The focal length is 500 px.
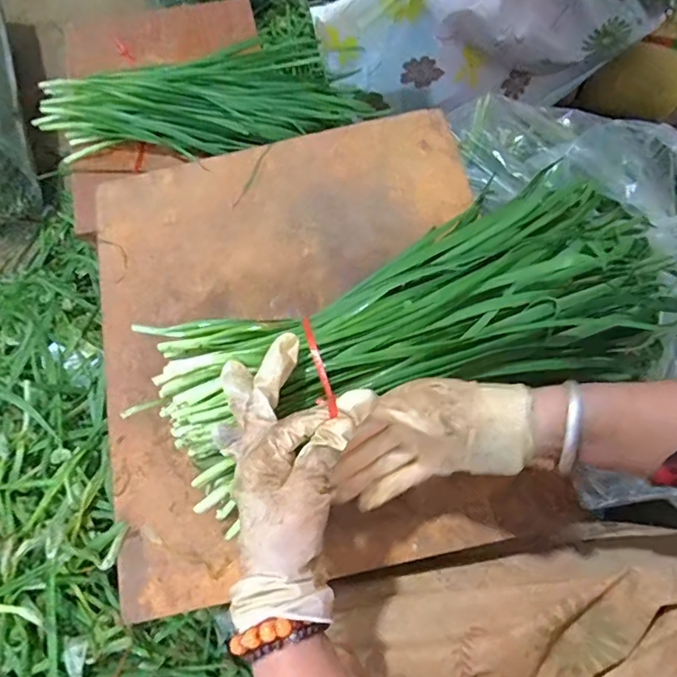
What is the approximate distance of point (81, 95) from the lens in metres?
0.72

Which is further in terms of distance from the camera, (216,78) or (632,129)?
(216,78)

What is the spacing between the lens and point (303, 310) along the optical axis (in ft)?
1.59

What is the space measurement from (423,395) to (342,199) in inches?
11.06

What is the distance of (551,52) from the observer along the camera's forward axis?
0.80 meters

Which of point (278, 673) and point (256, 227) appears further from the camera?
point (256, 227)

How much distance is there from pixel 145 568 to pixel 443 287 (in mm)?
337

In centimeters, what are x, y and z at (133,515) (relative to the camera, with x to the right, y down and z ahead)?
(-17.5, 15.2, 43.2)

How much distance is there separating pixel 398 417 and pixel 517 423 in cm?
7.2

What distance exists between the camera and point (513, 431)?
297 mm

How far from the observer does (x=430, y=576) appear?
0.42 meters

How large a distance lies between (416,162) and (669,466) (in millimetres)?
372

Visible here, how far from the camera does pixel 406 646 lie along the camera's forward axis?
36.8cm

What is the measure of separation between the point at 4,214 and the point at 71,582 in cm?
82.8

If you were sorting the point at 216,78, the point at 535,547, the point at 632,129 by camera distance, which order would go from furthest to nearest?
the point at 216,78
the point at 632,129
the point at 535,547

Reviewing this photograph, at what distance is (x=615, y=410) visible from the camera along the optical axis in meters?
0.30

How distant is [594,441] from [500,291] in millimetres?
138

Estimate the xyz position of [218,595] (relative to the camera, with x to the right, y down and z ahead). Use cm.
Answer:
(-9.7, 20.7, 40.4)

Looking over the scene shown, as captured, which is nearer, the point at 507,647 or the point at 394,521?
the point at 507,647

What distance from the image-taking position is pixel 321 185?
20.97 inches

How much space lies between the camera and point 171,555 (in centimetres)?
42.1

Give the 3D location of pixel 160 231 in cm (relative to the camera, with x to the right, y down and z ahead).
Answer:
(-18.7, -11.3, 54.1)

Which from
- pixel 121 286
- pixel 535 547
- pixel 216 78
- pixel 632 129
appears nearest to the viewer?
pixel 535 547
